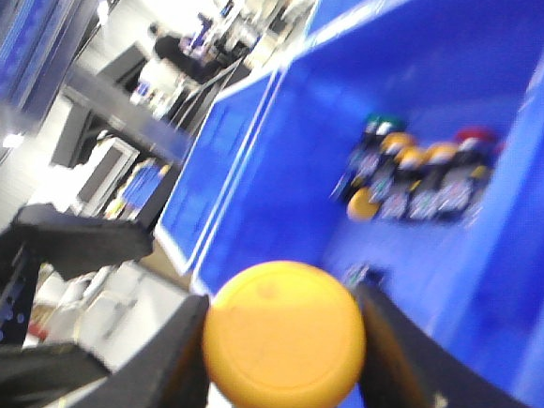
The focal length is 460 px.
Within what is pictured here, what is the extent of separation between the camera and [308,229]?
62.9 cm

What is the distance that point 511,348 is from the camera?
21.3 centimetres

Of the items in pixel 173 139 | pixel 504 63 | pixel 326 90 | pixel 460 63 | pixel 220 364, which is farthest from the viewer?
pixel 173 139

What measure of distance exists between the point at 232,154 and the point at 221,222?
48.4cm

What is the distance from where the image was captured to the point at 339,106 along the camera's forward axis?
2.057 feet

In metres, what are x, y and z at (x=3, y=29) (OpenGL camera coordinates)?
(-0.340, 0.221, -0.588)

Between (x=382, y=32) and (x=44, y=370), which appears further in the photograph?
(x=382, y=32)

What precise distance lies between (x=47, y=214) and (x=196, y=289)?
31.4 centimetres

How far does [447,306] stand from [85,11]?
3.202ft

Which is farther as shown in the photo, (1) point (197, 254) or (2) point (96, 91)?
(2) point (96, 91)

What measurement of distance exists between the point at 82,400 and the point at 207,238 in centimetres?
56.2

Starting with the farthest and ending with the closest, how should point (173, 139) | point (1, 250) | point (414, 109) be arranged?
1. point (173, 139)
2. point (414, 109)
3. point (1, 250)

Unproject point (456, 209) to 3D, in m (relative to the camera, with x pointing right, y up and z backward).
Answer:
(0.173, -0.005, -0.434)

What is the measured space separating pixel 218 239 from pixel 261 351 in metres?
0.494

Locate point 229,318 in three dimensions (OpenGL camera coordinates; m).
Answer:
(-0.009, -0.025, -0.103)

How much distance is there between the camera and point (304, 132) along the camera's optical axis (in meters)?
0.615

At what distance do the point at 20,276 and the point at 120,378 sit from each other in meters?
0.216

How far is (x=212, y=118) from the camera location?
3.412ft

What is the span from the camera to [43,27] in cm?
86.6

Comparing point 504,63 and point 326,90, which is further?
point 326,90

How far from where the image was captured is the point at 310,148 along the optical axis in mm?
620

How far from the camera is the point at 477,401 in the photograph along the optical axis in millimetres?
68

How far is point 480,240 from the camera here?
0.681ft
